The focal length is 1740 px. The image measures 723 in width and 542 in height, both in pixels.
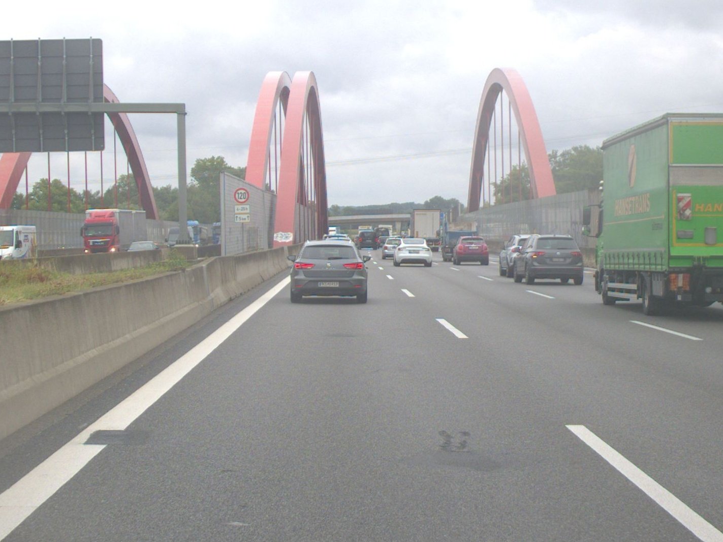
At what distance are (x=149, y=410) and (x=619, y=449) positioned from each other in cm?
450

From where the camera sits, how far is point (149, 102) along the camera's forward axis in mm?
76433

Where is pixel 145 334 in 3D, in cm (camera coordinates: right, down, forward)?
(-265, 77, 2132)

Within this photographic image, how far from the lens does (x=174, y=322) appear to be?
24439 millimetres

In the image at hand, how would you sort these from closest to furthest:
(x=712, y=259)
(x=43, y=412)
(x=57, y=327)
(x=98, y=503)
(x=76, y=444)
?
(x=98, y=503), (x=76, y=444), (x=43, y=412), (x=57, y=327), (x=712, y=259)

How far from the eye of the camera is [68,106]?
251 feet

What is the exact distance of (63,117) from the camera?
253ft

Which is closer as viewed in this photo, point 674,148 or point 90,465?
point 90,465

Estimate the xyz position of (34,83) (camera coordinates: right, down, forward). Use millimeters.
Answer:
(-14535, -8280, 77255)

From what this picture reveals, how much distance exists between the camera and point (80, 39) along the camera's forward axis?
7714cm

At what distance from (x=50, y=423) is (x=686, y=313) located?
20759 mm

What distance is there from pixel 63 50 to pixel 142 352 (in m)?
58.7

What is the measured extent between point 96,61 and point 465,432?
65.8 m

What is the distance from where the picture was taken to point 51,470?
1119 cm

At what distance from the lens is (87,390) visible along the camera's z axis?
1621 cm

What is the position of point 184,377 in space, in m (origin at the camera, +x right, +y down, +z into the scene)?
(-1.90, 1.13, 18.60)

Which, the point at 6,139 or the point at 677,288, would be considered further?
the point at 6,139

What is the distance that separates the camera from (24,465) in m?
11.5

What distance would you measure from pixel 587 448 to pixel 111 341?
287 inches

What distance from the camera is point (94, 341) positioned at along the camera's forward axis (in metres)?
17.4

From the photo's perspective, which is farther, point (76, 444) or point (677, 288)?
point (677, 288)

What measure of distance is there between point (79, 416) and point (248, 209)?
212ft

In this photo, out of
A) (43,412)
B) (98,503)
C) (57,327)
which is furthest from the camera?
(57,327)
